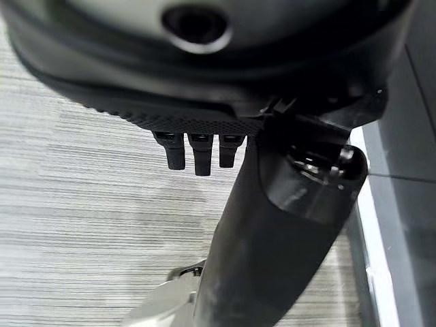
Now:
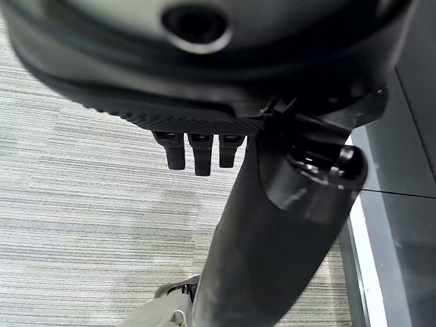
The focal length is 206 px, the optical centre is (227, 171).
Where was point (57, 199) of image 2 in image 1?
[67, 186]
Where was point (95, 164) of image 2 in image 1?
[102, 151]
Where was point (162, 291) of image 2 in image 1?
[174, 274]
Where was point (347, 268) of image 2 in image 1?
[354, 252]
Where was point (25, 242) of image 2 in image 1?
[38, 229]
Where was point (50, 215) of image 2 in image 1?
[61, 202]
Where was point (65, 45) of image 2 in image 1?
on the gripper
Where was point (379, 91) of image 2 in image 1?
on the gripper
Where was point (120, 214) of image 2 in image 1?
[129, 200]
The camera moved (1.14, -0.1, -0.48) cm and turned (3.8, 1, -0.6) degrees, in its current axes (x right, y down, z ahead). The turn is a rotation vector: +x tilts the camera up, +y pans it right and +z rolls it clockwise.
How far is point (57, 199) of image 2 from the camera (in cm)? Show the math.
In image 1: (67, 186)
Lens distortion: small
Corrected for the turn = (67, 186) rotated by (-3.8, -1, 0.6) degrees = (60, 198)
Parallax in x = 60 - 57 = 3 px, too small to triangulate
Depth by eye ≈ 53.5 cm
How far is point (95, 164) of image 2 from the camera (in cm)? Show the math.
In image 1: (102, 151)
Lens distortion: small
Corrected for the turn = (102, 151) rotated by (-3.8, -1, 0.6) degrees = (98, 163)
Parallax in x = 98 - 95 = 3 px, too small to triangulate
Depth by eye ≈ 57.4 cm
